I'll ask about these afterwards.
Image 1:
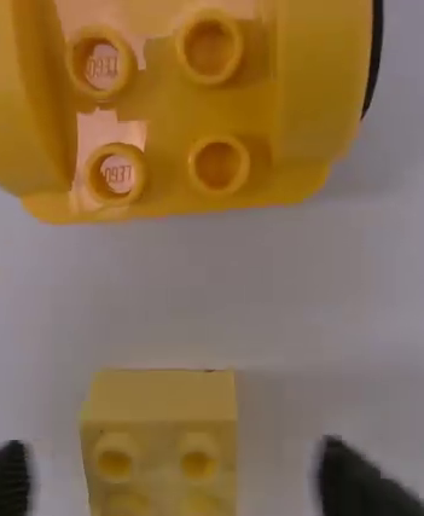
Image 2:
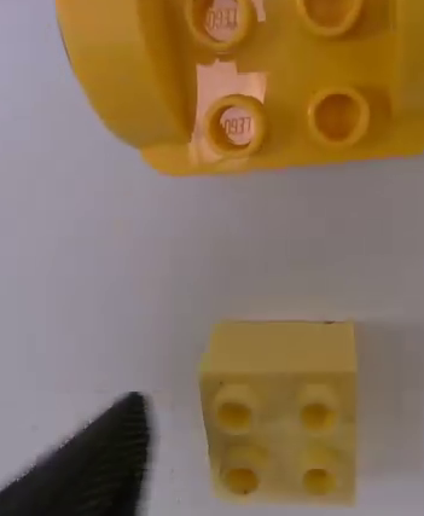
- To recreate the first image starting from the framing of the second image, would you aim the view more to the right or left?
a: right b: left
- a
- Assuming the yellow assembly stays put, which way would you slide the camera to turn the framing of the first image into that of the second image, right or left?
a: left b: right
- a
